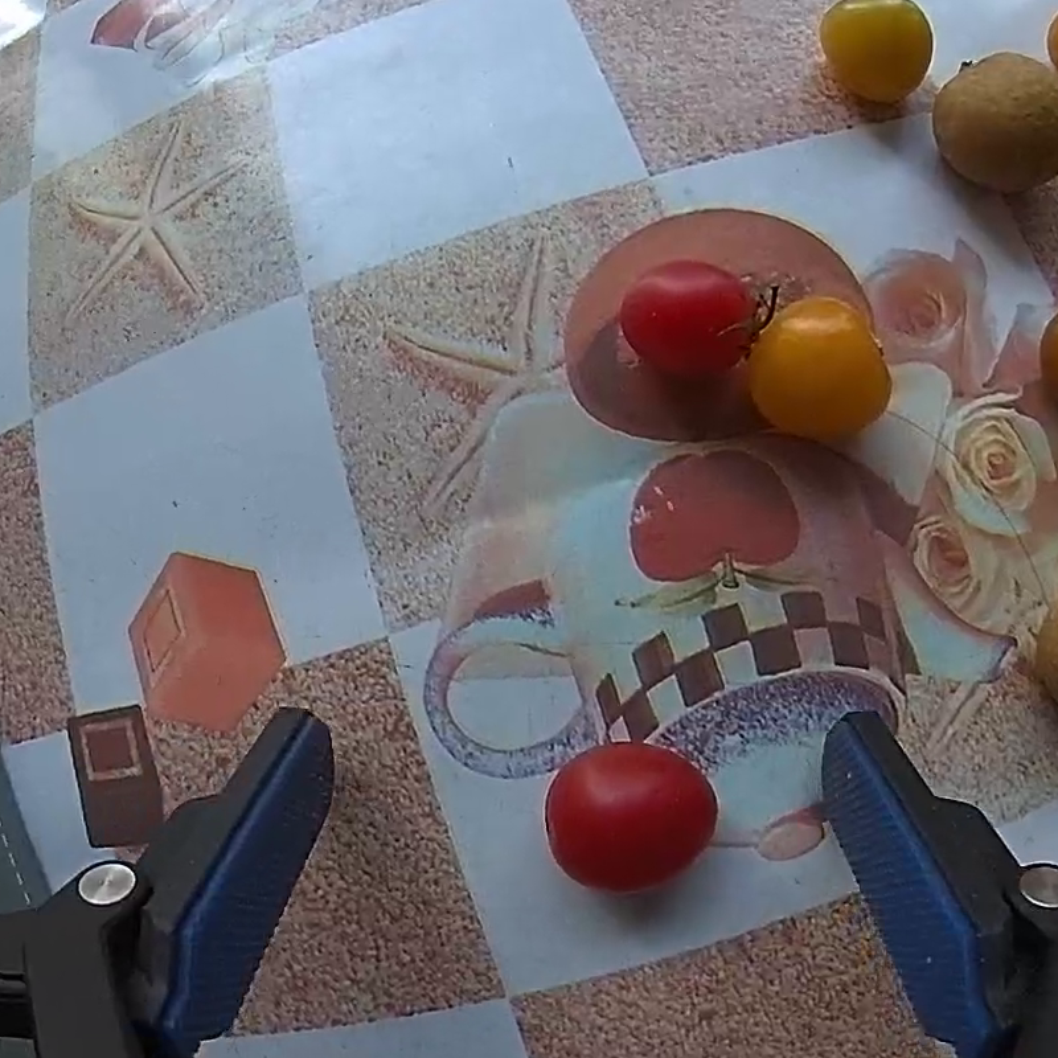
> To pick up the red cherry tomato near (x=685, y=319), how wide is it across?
20mm
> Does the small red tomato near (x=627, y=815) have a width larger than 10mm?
Yes
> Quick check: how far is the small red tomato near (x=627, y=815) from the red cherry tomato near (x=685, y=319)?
71mm
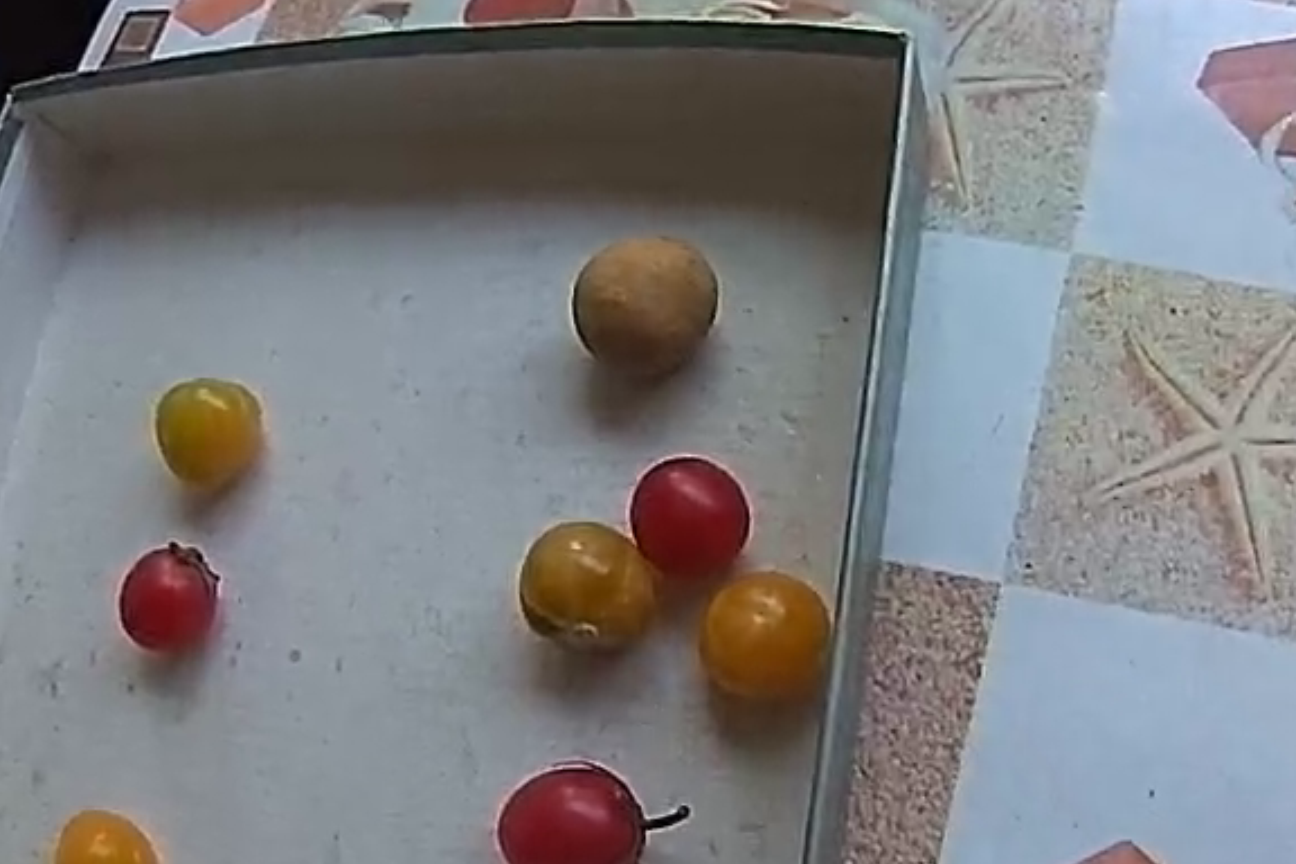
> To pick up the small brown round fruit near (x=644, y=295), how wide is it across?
25mm
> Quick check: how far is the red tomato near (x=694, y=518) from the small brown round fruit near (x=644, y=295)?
40mm
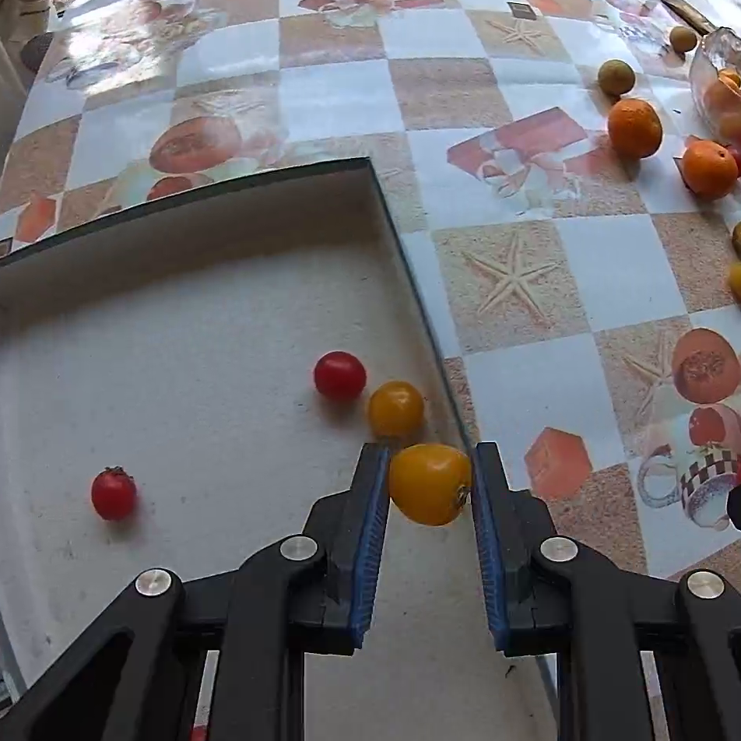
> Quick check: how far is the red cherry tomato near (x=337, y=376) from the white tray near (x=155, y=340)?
86mm
